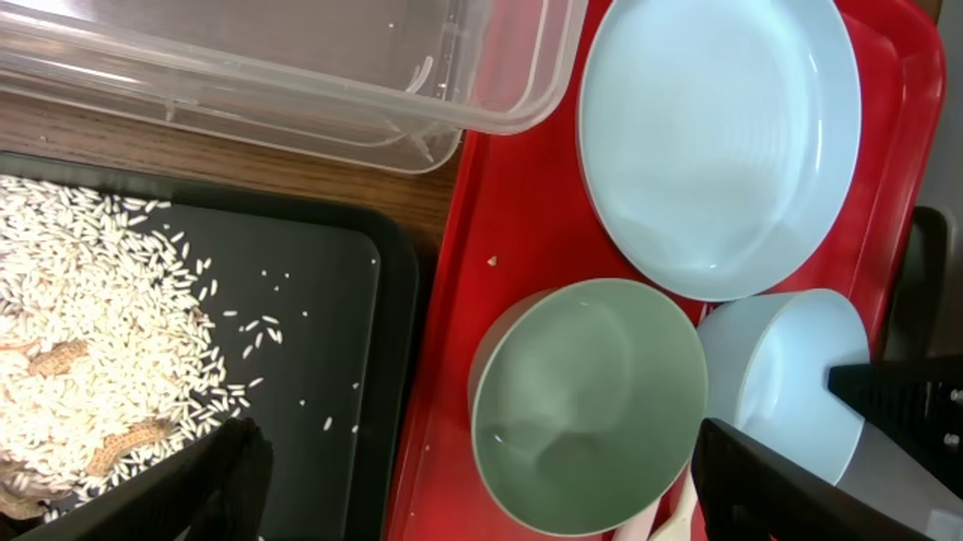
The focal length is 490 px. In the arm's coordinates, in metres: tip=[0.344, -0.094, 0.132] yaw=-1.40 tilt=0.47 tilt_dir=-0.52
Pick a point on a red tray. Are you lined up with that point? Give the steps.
Red tray: at (522, 223)
Where the gripper would land: (394, 326)
Offset right in the picture ≈ 0.067 m
Offset up in the picture ≈ 0.043 m
Picture right, in the arm's axes = (cos(yaw), sin(yaw)) = (cos(-1.40), sin(-1.40)) = (0.170, -0.985)
Picture up, in the arm's axes = (-sin(yaw), cos(yaw)) = (0.985, 0.170)
Move = offset right × picture right + offset up × picture up = 0.067 × (0.170, -0.985) + 0.043 × (0.985, 0.170) = (0.054, -0.059) m
New position = tip + move = (0.344, -0.094) + (0.054, -0.059) = (0.398, -0.153) m
Length of the move = √(0.054² + (-0.059)²) = 0.080 m
Lined up (within 0.02 m)? 0.080 ≥ 0.02, so no
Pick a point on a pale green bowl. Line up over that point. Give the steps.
Pale green bowl: at (590, 388)
Where the gripper would land: (394, 326)
Offset right in the picture ≈ 0.110 m
Offset up in the picture ≈ -0.046 m
Picture right, in the arm's axes = (cos(yaw), sin(yaw)) = (cos(-1.40), sin(-1.40)) = (0.170, -0.985)
Picture up, in the arm's axes = (-sin(yaw), cos(yaw)) = (0.985, 0.170)
Move = offset right × picture right + offset up × picture up = 0.110 × (0.170, -0.985) + (-0.046) × (0.985, 0.170) = (-0.027, -0.116) m
New position = tip + move = (0.344, -0.094) + (-0.027, -0.116) = (0.317, -0.210) m
Length of the move = √((-0.027)² + (-0.116)²) = 0.119 m
Lined up before the move (within 0.02 m)? 0.119 ≥ 0.02, so no
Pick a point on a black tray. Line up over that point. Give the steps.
Black tray: at (342, 250)
Where the gripper would land: (394, 326)
Offset right in the picture ≈ -0.019 m
Offset up in the picture ≈ 0.031 m
Picture right, in the arm's axes = (cos(yaw), sin(yaw)) = (cos(-1.40), sin(-1.40)) = (0.170, -0.985)
Picture up, in the arm's axes = (-sin(yaw), cos(yaw)) = (0.985, 0.170)
Move = offset right × picture right + offset up × picture up = -0.019 × (0.170, -0.985) + 0.031 × (0.985, 0.170) = (0.027, 0.024) m
New position = tip + move = (0.344, -0.094) + (0.027, 0.024) = (0.371, -0.070) m
Length of the move = √(0.027² + 0.024²) = 0.036 m
Lined up before the move (within 0.02 m)? 0.036 ≥ 0.02, so no
